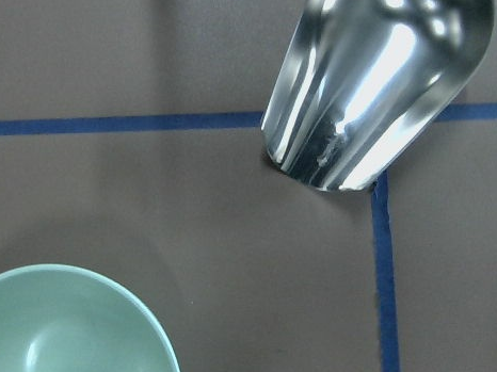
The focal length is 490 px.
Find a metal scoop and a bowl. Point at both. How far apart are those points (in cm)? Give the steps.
Metal scoop: at (390, 38), depth ≈ 27.5 cm
Bowl: at (49, 344), depth ≈ 29.6 cm
Difference across the image ≈ 26.5 cm
Depth difference = 29.6 - 27.5 = 2.1 cm
Total distance = √(difference across the image² + depth difference²) = √(26.5² + 2.1²) = 26.6 cm
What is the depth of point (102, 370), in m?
0.292
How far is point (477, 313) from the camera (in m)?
0.277
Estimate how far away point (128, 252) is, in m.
0.302
